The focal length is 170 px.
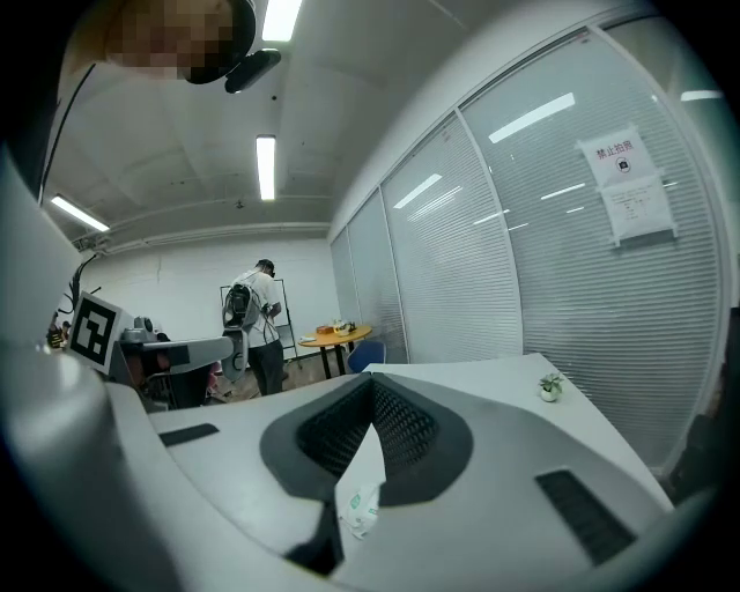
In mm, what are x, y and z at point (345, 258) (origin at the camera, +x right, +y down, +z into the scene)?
(-508, -609, 3286)

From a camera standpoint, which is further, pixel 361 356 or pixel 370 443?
pixel 361 356

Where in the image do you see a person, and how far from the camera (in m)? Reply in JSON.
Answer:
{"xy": [254, 319], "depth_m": 1.495}

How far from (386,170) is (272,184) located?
5.439ft

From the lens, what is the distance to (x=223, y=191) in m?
2.863

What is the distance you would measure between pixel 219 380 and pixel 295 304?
229.2cm

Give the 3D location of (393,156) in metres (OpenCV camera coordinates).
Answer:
(0.234, -1.428, 1.598)

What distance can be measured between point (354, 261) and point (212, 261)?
3244 millimetres

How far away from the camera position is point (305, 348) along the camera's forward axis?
3783 millimetres

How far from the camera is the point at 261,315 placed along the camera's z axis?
1564 millimetres

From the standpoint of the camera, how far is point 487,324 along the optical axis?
1032 millimetres

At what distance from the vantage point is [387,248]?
6.407 feet

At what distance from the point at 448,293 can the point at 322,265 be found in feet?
11.024

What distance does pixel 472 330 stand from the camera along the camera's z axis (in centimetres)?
114.4

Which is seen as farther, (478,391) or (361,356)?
(361,356)

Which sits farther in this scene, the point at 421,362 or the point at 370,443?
the point at 421,362

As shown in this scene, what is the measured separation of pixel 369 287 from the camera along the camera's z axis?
2.517 metres

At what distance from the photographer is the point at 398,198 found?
5.447ft
